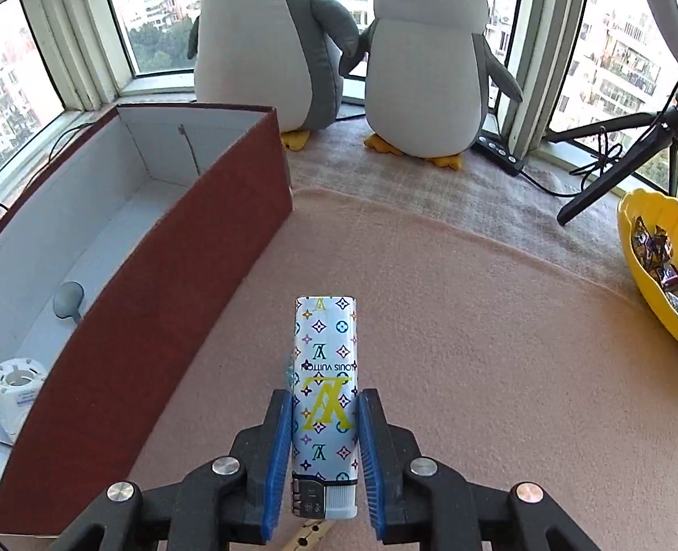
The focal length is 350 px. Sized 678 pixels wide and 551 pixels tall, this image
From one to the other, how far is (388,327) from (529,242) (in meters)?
0.164

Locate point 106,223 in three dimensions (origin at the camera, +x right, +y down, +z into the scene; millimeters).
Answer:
(-242, -60, 306)

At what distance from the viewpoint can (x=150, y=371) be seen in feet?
0.591

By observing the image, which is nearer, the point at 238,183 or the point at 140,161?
the point at 238,183

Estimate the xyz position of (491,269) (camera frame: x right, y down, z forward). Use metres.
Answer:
(0.124, -0.007, 0.267)

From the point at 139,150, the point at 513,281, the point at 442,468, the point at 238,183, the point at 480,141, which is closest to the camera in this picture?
the point at 442,468

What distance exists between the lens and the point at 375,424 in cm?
9.2

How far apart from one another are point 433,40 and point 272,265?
0.240 metres

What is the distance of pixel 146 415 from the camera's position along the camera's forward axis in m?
0.184

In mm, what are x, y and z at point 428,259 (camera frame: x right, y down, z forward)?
(71, -14, 272)

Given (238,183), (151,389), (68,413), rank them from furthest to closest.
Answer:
(238,183) > (151,389) > (68,413)

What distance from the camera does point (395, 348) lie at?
0.229 m

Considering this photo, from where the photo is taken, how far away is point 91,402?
137 mm

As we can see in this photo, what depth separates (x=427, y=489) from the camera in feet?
0.213

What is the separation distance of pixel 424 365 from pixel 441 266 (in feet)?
0.276

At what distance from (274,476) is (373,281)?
0.650 ft

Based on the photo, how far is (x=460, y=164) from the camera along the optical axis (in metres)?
0.339

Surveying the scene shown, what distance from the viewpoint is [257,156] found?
0.221 m

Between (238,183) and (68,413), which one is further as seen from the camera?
(238,183)

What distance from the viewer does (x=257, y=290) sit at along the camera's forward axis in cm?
25.6

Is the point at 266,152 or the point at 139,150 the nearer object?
the point at 266,152

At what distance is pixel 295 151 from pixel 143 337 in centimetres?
26.2

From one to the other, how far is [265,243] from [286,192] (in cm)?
4.5
